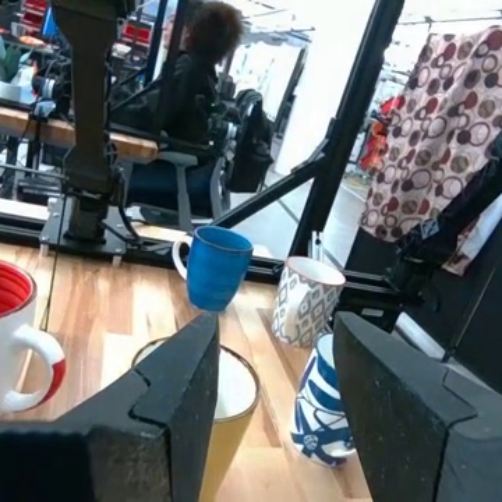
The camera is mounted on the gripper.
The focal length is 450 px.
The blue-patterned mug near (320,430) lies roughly 34 cm from the fingertips.
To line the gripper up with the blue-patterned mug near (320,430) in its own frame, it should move 6 cm to the right and 24 cm down.
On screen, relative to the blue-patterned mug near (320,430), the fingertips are higher.
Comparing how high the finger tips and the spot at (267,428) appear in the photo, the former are higher.
